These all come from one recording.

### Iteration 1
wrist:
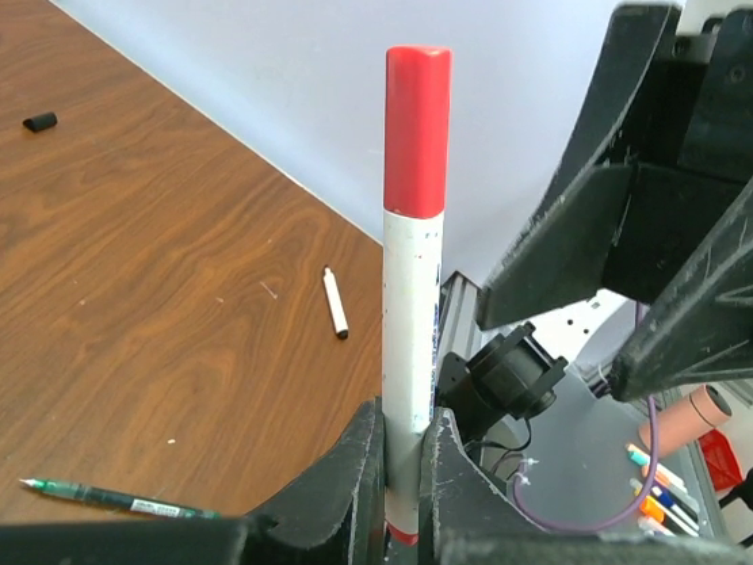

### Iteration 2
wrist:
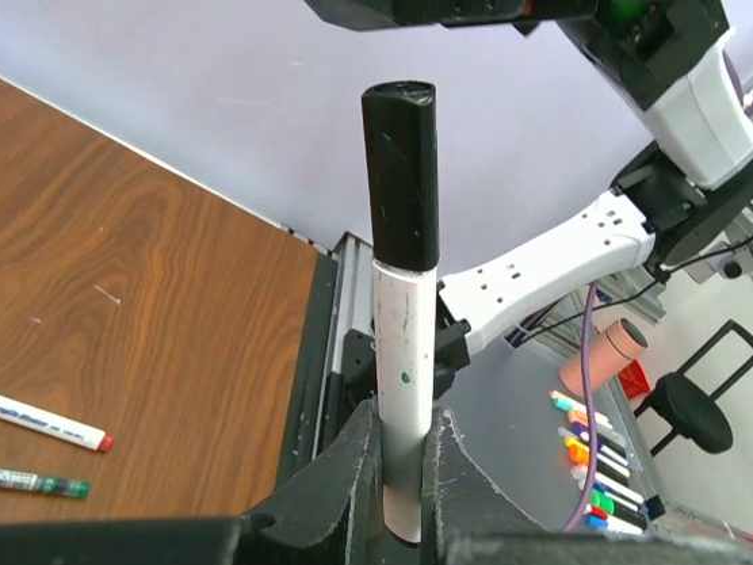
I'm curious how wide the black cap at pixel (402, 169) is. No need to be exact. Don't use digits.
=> One centimetre.
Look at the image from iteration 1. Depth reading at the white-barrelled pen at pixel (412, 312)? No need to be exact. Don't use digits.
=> Eleven centimetres.
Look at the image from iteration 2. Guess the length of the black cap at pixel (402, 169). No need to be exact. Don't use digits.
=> Three centimetres.
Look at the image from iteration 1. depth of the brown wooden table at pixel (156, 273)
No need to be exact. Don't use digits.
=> Forty-nine centimetres.
